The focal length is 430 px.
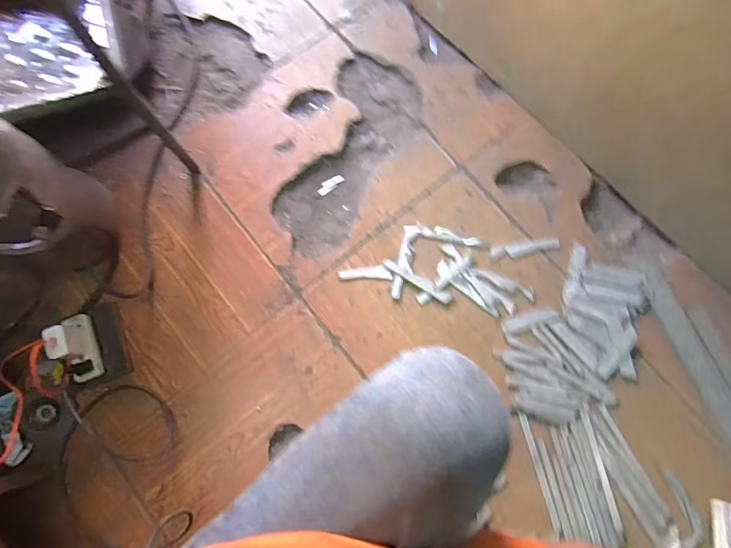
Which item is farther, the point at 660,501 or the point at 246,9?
the point at 246,9

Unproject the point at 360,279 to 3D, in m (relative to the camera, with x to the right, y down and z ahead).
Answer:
(-0.009, 0.010, 0.762)

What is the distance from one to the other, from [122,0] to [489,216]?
81.2cm

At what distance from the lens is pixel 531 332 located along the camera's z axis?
74.3 cm

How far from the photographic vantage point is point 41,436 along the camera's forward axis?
2.265ft

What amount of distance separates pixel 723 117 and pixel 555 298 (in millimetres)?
397

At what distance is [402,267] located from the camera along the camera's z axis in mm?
766

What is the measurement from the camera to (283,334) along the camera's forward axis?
744mm

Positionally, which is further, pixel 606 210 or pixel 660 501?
pixel 606 210

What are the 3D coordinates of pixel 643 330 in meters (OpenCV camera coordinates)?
(0.483, 0.097, 0.742)

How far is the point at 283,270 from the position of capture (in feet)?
2.504

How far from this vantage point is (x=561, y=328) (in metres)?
0.745

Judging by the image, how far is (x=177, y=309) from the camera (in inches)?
29.22

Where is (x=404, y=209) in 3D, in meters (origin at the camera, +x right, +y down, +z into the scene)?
(0.073, -0.121, 0.794)

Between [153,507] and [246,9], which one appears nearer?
[153,507]

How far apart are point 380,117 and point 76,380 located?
0.698 meters

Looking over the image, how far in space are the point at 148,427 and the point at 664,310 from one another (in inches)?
35.42

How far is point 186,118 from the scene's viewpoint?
2.672ft

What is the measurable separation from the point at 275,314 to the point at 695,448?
734 mm

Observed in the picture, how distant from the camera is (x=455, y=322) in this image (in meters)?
0.748

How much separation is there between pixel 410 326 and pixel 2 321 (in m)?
0.669
